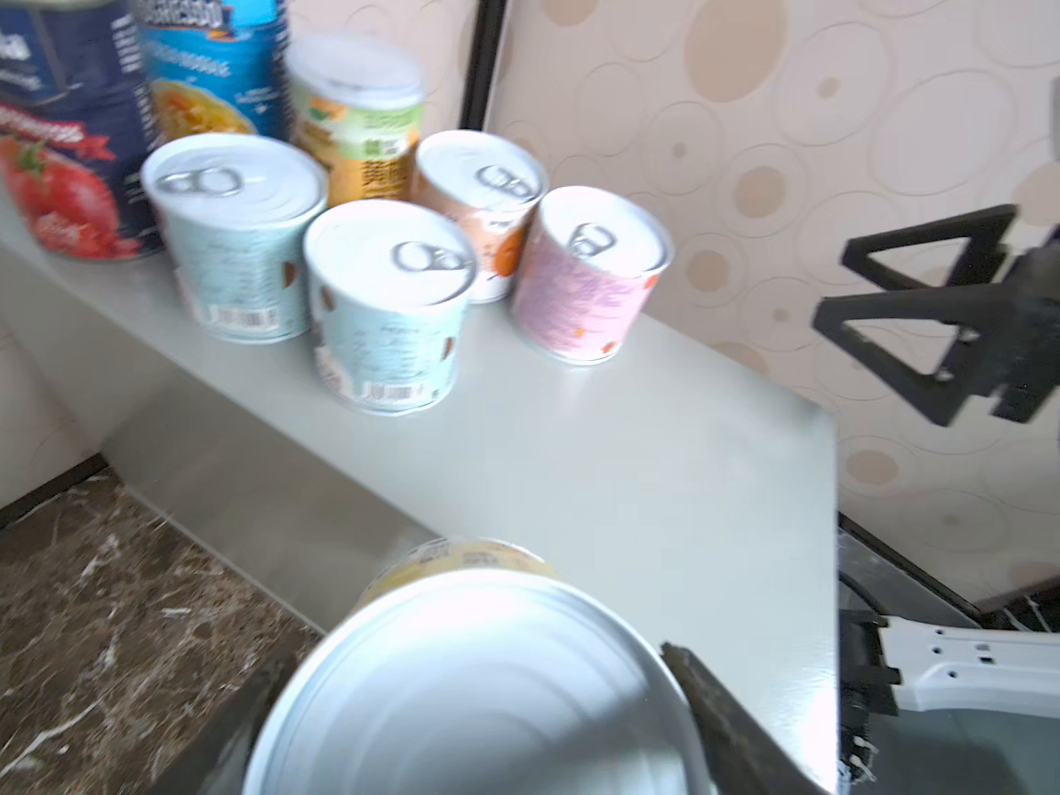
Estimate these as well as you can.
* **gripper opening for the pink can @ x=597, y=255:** 6.9 cm
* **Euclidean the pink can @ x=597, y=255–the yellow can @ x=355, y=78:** 14.9 cm
